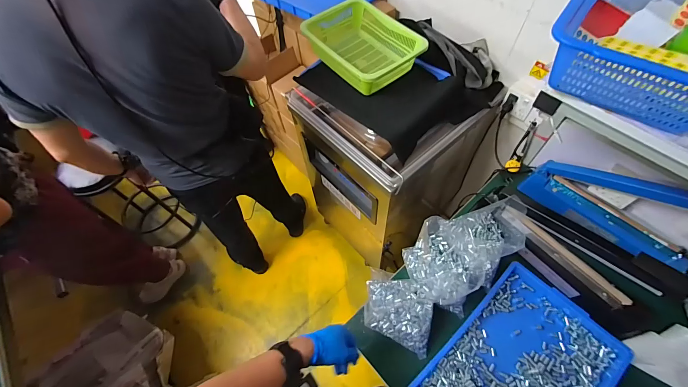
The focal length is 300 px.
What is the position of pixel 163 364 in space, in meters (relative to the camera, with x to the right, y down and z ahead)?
(-0.700, 0.663, 1.162)

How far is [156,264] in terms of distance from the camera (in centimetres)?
144.4

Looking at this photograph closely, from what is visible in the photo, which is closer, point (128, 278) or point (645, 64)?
point (645, 64)

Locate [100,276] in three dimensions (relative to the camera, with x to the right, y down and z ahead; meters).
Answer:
(-1.019, 0.349, 1.253)

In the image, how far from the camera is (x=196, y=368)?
1.353m

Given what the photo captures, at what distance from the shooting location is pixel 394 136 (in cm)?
77.3

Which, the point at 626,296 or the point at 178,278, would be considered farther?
the point at 178,278

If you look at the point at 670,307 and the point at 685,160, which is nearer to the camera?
the point at 685,160

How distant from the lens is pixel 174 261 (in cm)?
152.3

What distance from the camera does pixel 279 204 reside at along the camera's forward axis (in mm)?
1432

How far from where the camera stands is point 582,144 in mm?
776

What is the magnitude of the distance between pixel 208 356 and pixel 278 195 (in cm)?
81.0

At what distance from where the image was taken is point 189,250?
1639mm

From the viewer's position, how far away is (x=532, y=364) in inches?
26.49

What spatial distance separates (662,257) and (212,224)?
1.391 meters

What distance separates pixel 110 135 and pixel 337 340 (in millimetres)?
683

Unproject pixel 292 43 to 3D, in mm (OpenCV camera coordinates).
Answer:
(-229, -668, 1336)

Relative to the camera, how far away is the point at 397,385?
0.672 m

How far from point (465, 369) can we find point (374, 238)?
53.2 centimetres

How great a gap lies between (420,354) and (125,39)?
88.0cm

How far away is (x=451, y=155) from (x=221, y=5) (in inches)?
36.28

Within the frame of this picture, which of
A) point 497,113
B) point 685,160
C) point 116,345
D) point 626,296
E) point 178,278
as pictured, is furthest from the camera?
point 178,278

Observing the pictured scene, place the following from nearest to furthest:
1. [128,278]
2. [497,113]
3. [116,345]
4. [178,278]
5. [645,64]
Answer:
1. [645,64]
2. [497,113]
3. [116,345]
4. [128,278]
5. [178,278]
